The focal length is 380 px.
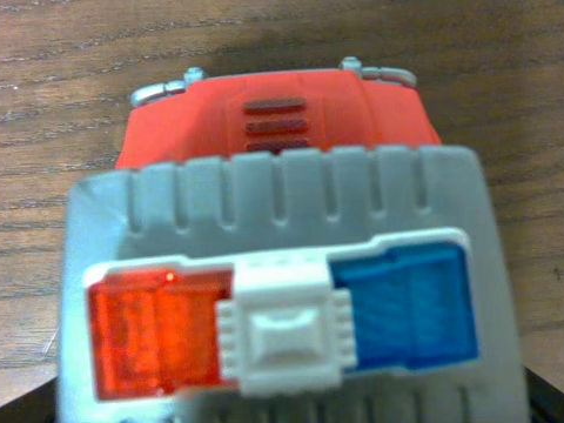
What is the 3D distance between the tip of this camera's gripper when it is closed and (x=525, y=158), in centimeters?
7.6

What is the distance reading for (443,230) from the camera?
0.055m

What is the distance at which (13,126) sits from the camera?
9.6 centimetres

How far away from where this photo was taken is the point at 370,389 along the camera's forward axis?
0.052m

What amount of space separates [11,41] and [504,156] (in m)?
0.126

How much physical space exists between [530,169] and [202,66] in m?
0.088

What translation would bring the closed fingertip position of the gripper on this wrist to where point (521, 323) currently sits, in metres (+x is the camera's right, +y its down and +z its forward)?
(0.059, -0.004, 0.004)

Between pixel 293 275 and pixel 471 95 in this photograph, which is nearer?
pixel 293 275

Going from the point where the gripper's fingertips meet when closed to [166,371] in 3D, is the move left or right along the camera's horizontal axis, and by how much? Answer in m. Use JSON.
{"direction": "left", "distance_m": 0.021}

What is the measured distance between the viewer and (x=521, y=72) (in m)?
0.094

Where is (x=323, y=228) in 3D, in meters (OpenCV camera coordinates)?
(0.006, 0.003, 0.056)

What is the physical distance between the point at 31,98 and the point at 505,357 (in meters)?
0.114

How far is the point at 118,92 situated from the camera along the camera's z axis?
0.095 m

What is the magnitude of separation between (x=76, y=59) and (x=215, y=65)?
0.110 ft

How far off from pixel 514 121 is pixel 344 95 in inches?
2.09

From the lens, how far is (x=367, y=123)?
0.071m

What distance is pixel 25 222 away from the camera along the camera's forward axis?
98 millimetres

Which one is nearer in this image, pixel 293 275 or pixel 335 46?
pixel 293 275

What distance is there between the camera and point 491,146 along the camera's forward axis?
95mm

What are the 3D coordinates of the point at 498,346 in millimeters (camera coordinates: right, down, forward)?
(31, 19, 53)

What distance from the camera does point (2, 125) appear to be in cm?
9.6

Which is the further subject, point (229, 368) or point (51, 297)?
point (51, 297)

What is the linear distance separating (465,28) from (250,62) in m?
0.055

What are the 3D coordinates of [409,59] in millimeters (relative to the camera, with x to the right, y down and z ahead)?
(32, -38, 94)
